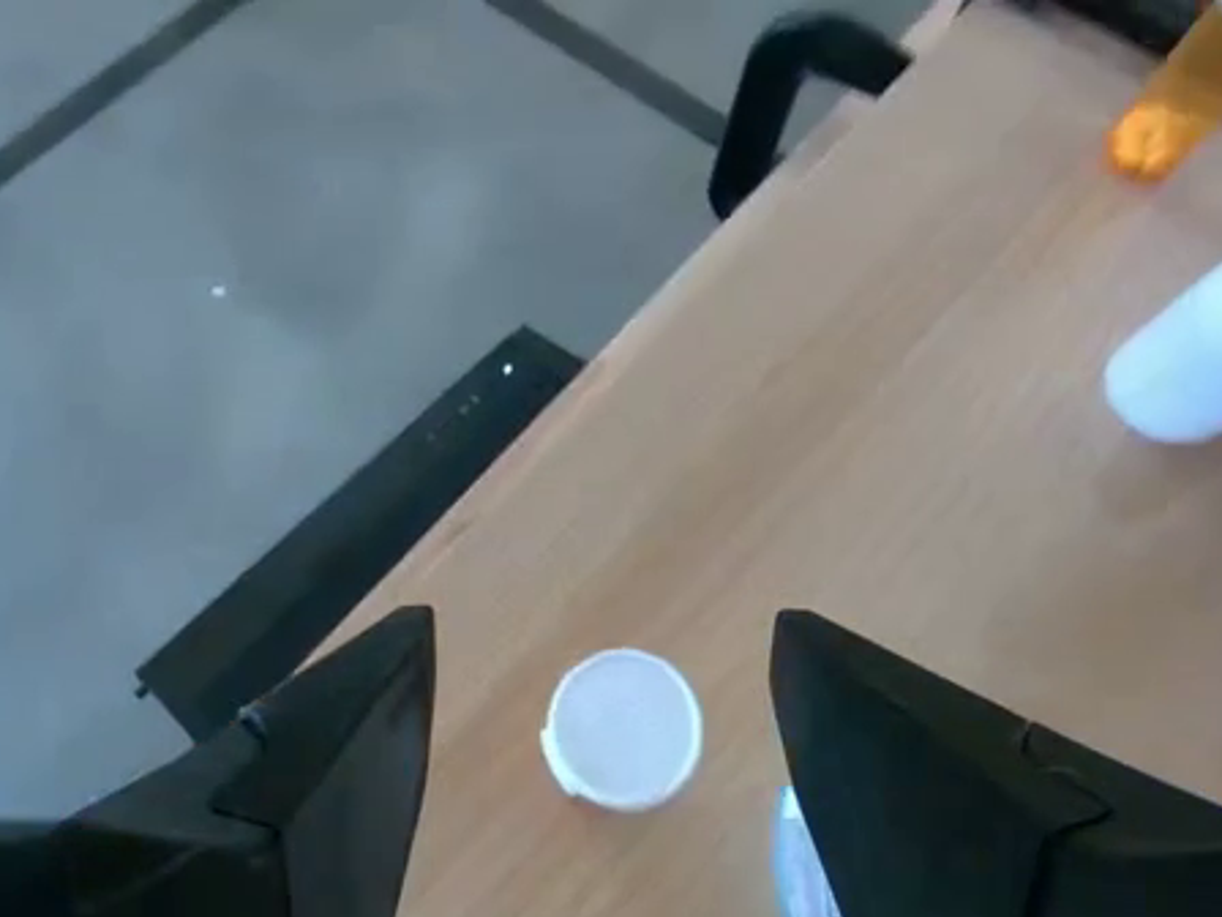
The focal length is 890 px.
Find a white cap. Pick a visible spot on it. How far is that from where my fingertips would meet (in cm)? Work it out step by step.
Where the fingertips would meet: at (622, 653), depth ≈ 11.0 cm
White cap: at (623, 738), depth ≈ 14.7 cm
Ahead = object depth − fingertip depth = 14.7 − 11.0 = 3.7 cm
Right of the fingertips ≈ 0.4 cm
Down from the fingertips ≈ 2.1 cm
Straight-line distance = √(ahead² + right² + down²) = √(3.7² + 0.4² + 2.1²) = 4.3 cm
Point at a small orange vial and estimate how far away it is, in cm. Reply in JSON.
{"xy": [1163, 124], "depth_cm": 25.3}
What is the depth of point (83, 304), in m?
1.361
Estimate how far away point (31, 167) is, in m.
1.455
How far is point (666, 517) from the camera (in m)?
0.225
